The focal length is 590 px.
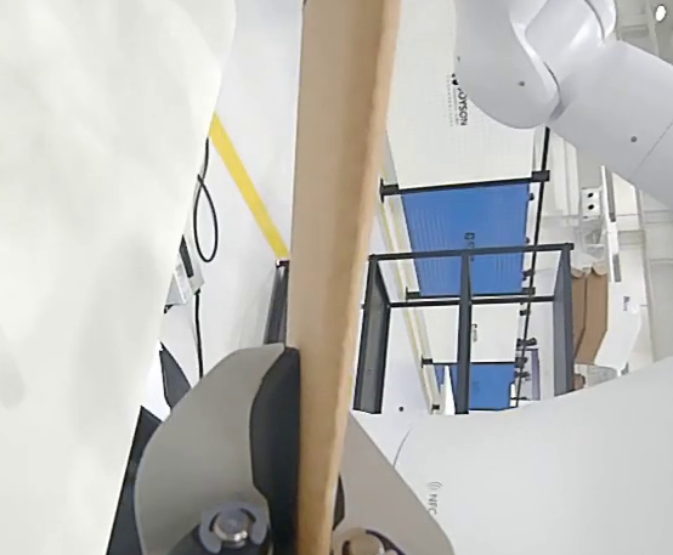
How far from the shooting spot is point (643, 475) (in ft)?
1.222

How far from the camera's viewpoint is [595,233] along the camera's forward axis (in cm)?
467.3

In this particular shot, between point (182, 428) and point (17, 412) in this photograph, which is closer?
point (182, 428)

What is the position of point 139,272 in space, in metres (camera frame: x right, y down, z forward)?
(-0.145, -0.004, 0.430)

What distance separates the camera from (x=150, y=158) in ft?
1.499

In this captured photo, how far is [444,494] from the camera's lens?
451 millimetres

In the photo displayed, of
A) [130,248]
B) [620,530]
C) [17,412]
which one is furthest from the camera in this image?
[130,248]

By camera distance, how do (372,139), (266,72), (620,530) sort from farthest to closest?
(266,72) → (620,530) → (372,139)

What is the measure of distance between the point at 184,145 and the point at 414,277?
138.28 inches

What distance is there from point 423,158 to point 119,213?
365.3 cm

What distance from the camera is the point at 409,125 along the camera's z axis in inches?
151.95

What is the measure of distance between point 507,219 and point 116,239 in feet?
11.954

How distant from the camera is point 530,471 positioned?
430mm

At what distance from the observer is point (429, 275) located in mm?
3812

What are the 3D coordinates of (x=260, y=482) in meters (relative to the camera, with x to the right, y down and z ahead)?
(-0.014, 0.037, 0.101)

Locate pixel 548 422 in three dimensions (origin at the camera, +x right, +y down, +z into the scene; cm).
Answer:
(17.0, 11.4, 46.0)

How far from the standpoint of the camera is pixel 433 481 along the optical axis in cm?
46.4

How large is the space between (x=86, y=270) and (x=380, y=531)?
1.063 feet

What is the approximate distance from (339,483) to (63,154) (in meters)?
0.321

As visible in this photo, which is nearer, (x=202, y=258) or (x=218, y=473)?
(x=218, y=473)

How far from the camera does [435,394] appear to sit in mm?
4686

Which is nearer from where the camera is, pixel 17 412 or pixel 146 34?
pixel 17 412

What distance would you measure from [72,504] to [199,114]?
36.0 cm
